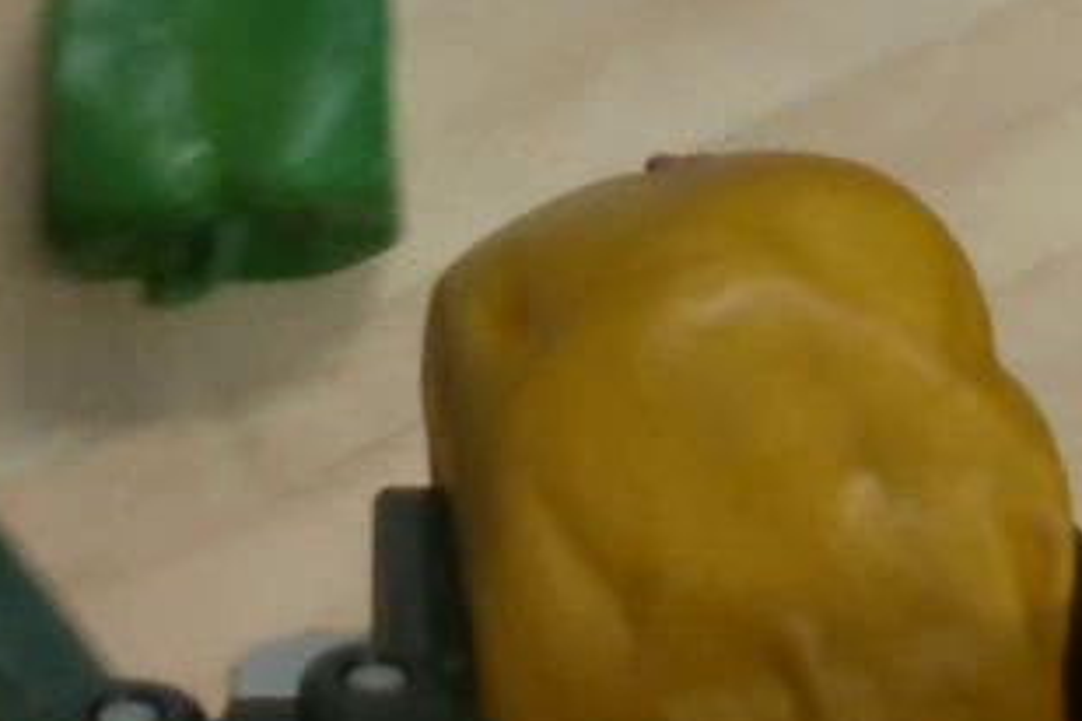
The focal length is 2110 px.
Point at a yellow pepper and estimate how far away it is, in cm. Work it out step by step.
Pixel: (754, 477)
Endpoints: (464, 556), (1073, 527)
Size in the image = sqrt((1073 - 464)^2 + (556 - 527)^2) = 610 px
Real size ≈ 4.2 cm
Depth = focal length * real size / size in the image = 2110 * 4.2 / 610 = 14.5 cm
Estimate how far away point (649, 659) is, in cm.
14.2
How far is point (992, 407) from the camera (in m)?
0.150
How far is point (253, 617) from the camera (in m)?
0.396
